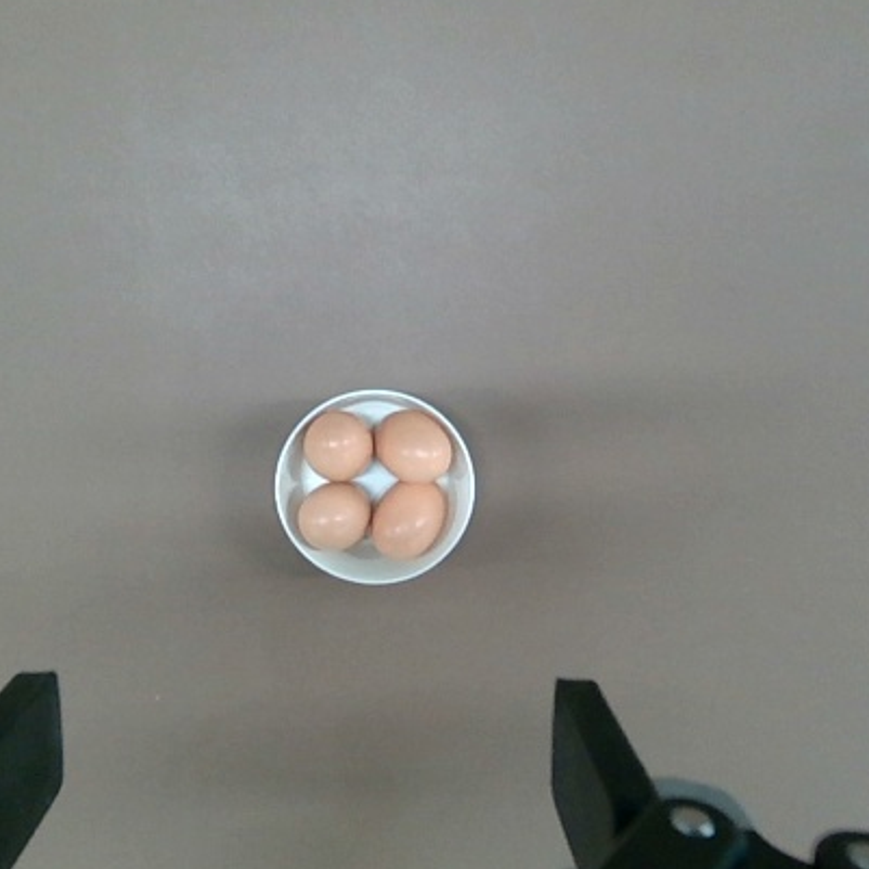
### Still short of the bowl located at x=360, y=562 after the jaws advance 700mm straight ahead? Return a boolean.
false

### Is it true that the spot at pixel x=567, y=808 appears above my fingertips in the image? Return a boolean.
false

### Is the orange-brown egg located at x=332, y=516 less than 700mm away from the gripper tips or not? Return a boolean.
true

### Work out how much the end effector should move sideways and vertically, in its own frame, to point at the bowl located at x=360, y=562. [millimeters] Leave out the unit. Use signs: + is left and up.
-9, -87

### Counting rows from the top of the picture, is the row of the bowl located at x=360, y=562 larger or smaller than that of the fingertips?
smaller

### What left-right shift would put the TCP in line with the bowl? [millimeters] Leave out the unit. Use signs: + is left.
-9

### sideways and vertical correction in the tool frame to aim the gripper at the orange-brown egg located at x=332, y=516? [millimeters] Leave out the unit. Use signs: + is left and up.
8, -55

